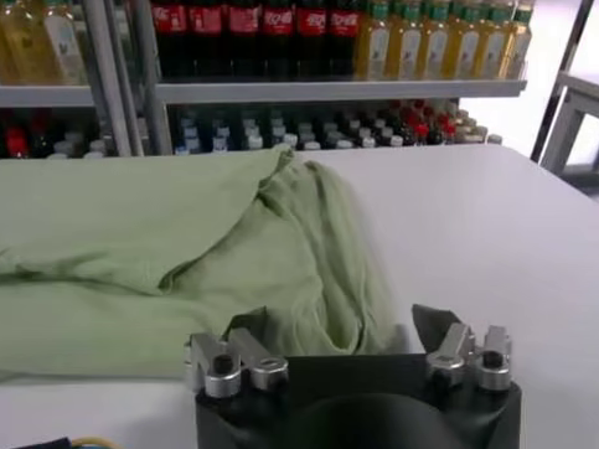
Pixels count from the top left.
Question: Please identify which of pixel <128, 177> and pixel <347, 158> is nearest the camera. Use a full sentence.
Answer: Of the two, pixel <128, 177> and pixel <347, 158>, the one nearest the camera is pixel <128, 177>.

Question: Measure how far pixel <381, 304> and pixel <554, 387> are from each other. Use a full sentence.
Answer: As the crow flies, pixel <381, 304> to pixel <554, 387> is 0.096 meters.

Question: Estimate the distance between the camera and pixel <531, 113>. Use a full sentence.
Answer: The picture puts pixel <531, 113> at a depth of 1.644 meters.

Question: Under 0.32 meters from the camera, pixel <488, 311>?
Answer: yes

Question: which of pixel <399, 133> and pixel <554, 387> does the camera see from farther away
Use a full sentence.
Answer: In this photo, of pixel <399, 133> and pixel <554, 387>, the more distant one is pixel <399, 133>.

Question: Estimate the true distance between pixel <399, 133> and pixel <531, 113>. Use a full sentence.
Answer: The real-world distance between pixel <399, 133> and pixel <531, 113> is approximately 0.936 meters.

